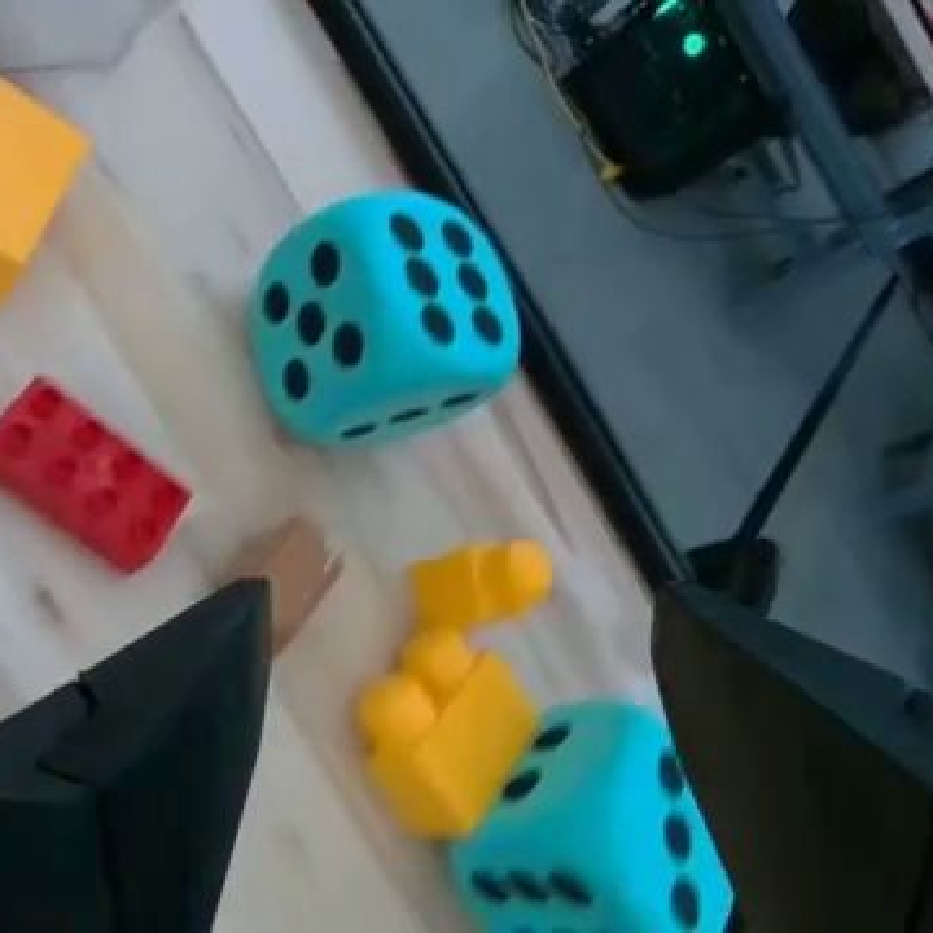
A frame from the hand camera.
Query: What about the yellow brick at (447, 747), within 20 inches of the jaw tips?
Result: Yes.
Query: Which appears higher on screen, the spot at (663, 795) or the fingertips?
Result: The fingertips are higher in the camera image.
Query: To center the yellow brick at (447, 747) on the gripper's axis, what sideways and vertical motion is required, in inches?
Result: It's 0.5 inches to the right and 5.9 inches down.
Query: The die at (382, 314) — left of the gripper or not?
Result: Yes.
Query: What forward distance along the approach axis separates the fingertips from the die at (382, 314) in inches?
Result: That'd be 8.1 inches.
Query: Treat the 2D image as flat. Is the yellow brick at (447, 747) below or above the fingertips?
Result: The yellow brick at (447, 747) appears below the fingertips in the 2D image.
